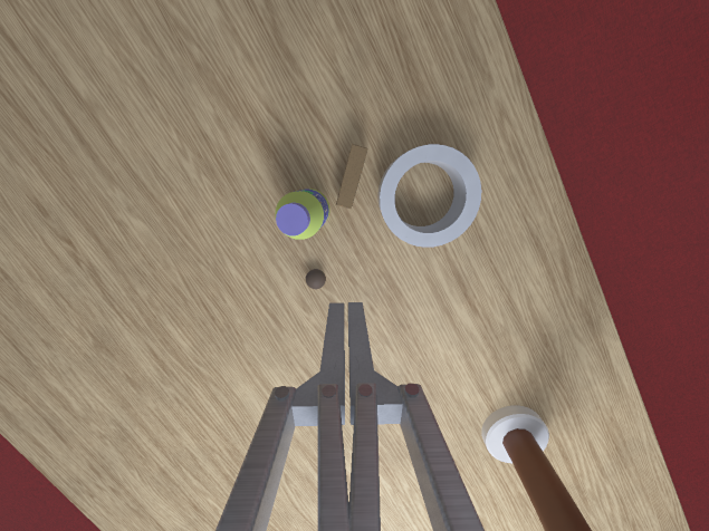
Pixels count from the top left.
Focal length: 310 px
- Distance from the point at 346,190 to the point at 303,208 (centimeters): 7
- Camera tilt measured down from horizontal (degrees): 74
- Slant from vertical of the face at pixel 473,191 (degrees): 90
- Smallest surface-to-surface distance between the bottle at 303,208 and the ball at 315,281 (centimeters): 5
